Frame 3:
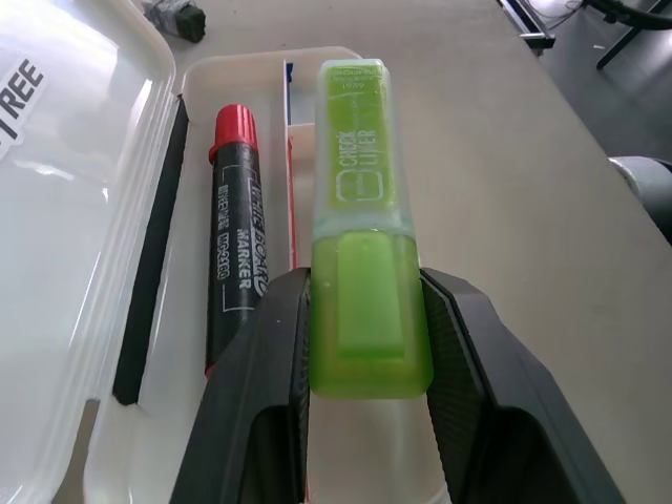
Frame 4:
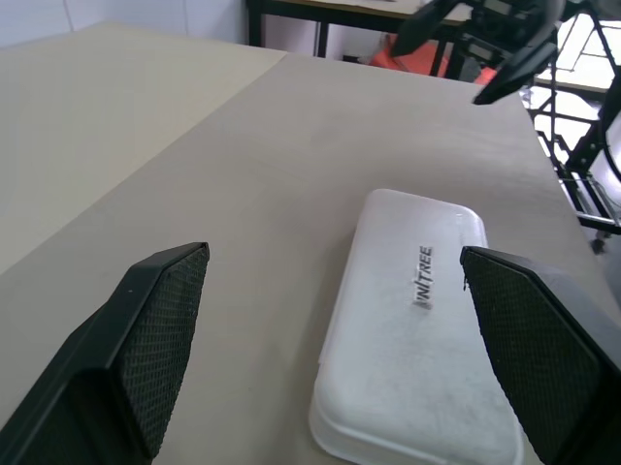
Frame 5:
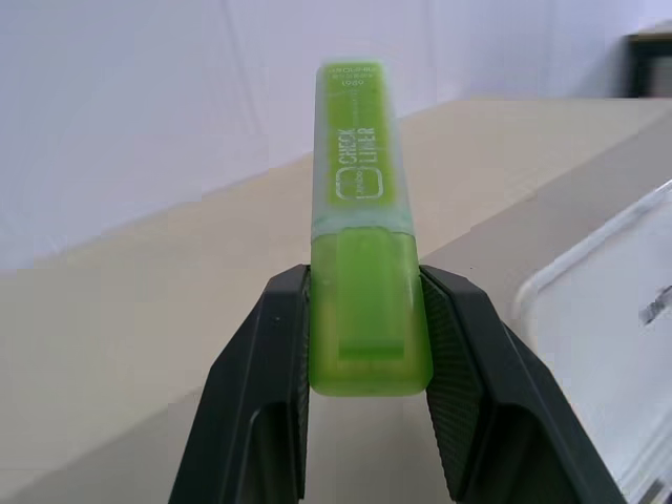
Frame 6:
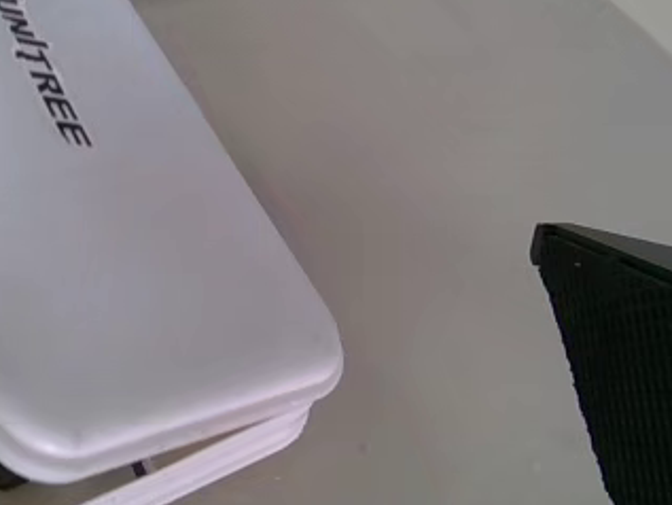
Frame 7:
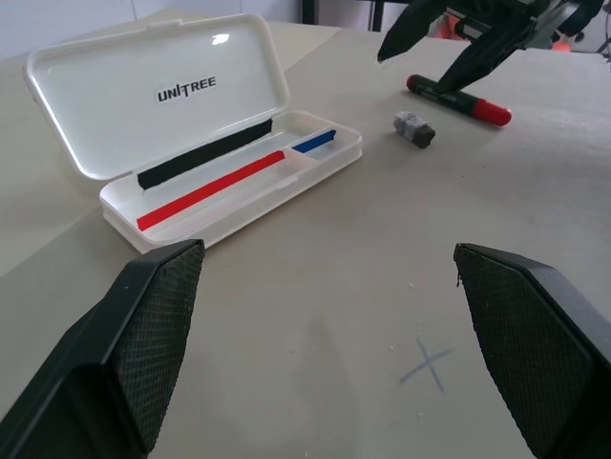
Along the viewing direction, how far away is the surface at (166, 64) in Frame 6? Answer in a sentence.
The z-distance from the camera to the surface at (166, 64) in Frame 6 is 8.8in.

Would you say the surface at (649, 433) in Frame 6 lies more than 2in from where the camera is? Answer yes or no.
Yes.

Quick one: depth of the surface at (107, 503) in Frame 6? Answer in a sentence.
The surface at (107, 503) in Frame 6 appears at a camera distance of 6.7in.

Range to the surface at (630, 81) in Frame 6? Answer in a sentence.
Looking through the camera, the surface at (630, 81) in Frame 6 is about 13.2in away.

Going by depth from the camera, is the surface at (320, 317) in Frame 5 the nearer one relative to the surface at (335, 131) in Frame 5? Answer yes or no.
Yes.

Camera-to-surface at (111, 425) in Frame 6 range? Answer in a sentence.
Measured from the camera, the surface at (111, 425) in Frame 6 is 6.1in away.

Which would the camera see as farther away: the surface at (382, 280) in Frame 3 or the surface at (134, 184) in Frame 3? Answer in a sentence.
Between the surface at (382, 280) in Frame 3 and the surface at (134, 184) in Frame 3, the greater distance from the camera belongs to the surface at (134, 184) in Frame 3.

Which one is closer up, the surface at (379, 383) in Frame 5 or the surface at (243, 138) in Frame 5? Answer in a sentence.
Of the surface at (379, 383) in Frame 5 and the surface at (243, 138) in Frame 5, nearest the camera position is the surface at (379, 383) in Frame 5.

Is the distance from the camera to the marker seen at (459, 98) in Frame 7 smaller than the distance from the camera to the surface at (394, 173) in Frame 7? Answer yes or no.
No.

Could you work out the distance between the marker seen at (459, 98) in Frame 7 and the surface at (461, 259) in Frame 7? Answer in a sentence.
Taking depth into account, the marker seen at (459, 98) in Frame 7 and the surface at (461, 259) in Frame 7 are 14.0in apart.

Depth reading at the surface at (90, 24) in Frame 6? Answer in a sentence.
The range from the camera to the surface at (90, 24) in Frame 6 is 8.8in.

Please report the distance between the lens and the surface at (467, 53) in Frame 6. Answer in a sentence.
The depth at the surface at (467, 53) in Frame 6 is 12.6in.

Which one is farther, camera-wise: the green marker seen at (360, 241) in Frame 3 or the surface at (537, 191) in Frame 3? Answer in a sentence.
Of the green marker seen at (360, 241) in Frame 3 and the surface at (537, 191) in Frame 3, the camera is farther from the surface at (537, 191) in Frame 3.

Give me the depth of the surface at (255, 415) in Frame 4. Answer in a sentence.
Measured from the camera, the surface at (255, 415) in Frame 4 is 6.5in away.

